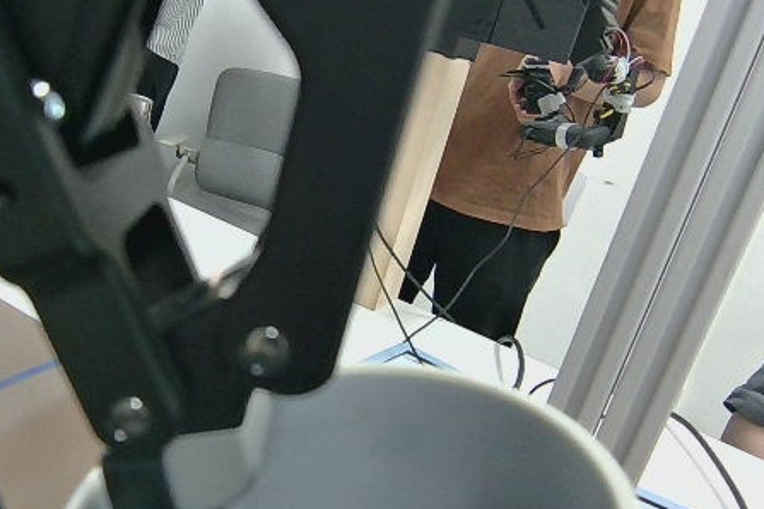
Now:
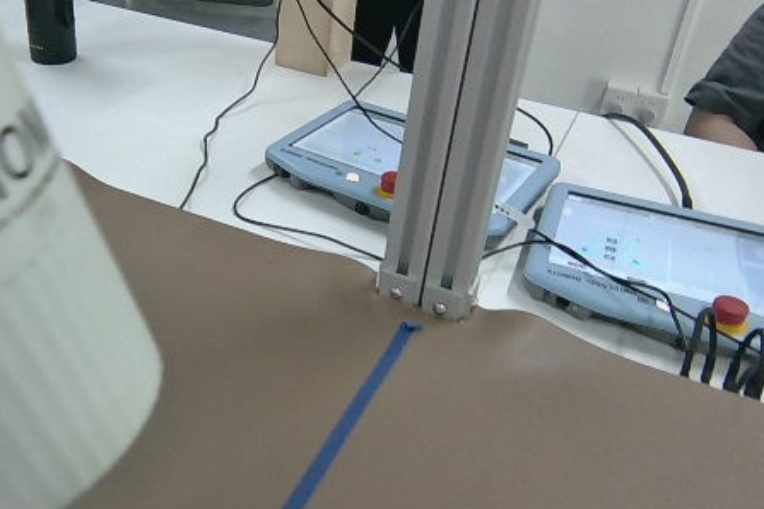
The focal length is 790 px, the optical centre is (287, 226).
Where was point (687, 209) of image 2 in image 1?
out of view
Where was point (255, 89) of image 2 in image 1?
hidden
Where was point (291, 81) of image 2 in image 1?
hidden
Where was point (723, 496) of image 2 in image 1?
out of view
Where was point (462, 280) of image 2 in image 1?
out of view
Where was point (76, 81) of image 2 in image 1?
hidden
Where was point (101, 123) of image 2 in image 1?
hidden
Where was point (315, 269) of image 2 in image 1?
out of view
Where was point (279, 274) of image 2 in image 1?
out of view
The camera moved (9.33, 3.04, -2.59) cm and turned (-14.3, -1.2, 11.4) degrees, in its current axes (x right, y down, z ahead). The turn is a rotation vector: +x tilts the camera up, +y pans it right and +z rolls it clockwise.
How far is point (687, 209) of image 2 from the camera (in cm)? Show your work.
Match in image 1: out of view, so can't triangulate
Estimated depth ≈ 86.5 cm
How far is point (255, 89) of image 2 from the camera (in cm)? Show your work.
Match in image 1: hidden, so can't triangulate
Estimated depth ≈ 117.4 cm
